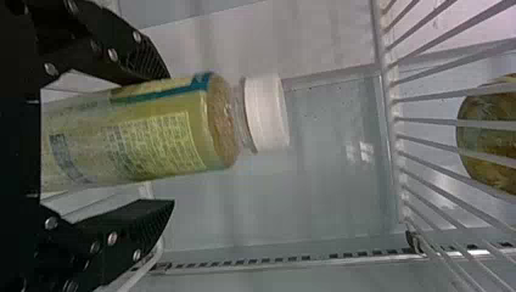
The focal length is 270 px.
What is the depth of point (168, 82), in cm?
13.4
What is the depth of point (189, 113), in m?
0.124
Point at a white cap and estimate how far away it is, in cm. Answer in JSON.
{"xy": [264, 95], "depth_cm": 13.0}
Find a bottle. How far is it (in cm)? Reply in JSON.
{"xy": [160, 129], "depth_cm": 12.7}
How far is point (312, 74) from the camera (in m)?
0.275
